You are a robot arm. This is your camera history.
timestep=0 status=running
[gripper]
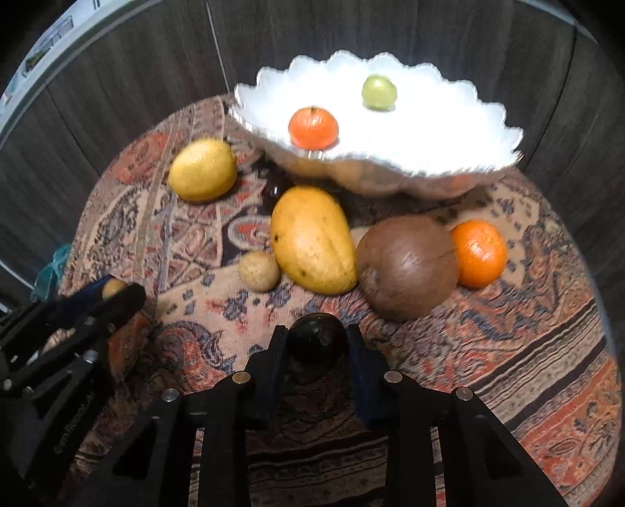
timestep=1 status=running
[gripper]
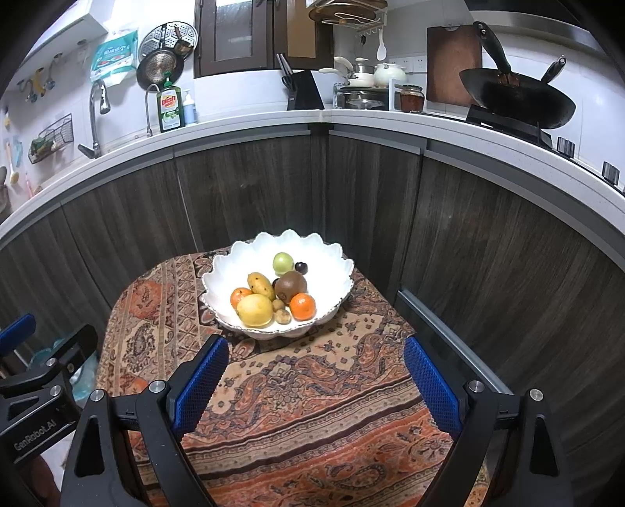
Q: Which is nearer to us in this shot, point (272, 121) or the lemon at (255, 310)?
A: The lemon at (255, 310) is in front.
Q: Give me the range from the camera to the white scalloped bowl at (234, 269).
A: The camera is 503 millimetres from the white scalloped bowl at (234, 269).
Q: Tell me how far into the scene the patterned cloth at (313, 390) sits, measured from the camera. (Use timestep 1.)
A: Roughly 316 millimetres.
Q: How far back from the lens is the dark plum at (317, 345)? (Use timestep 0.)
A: Depth: 105 millimetres.
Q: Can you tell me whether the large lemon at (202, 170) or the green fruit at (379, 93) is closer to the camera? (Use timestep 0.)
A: The closer one is the large lemon.
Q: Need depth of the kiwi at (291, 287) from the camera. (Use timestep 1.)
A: Maybe 423 millimetres.
